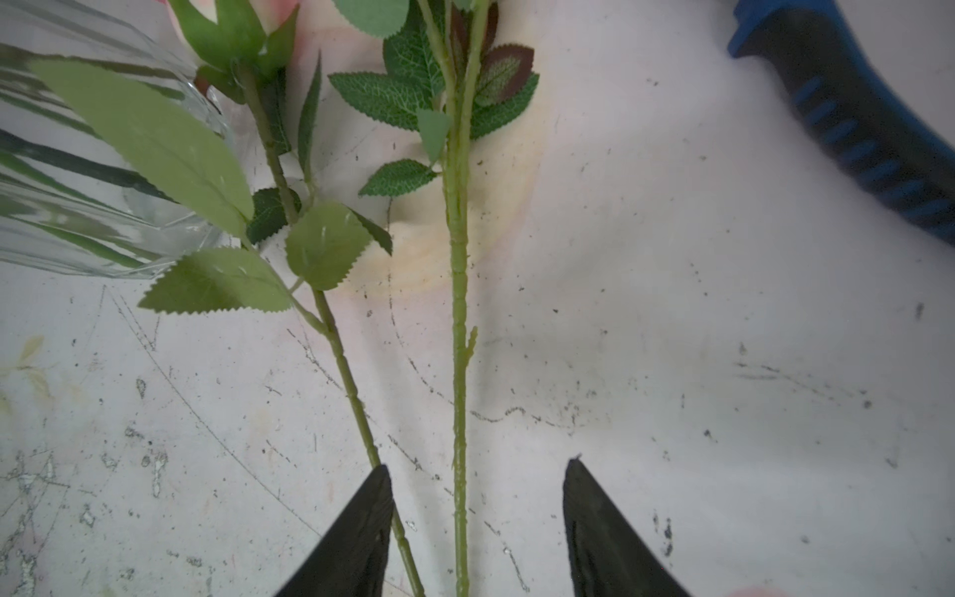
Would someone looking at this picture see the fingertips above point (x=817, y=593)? Yes.
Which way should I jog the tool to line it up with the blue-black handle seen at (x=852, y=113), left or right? Right.
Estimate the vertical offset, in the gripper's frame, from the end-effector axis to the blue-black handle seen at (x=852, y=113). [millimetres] 88 mm up.
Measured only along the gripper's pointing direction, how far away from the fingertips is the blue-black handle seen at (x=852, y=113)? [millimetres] 46 mm.
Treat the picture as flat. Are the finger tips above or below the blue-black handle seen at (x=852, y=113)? Below.
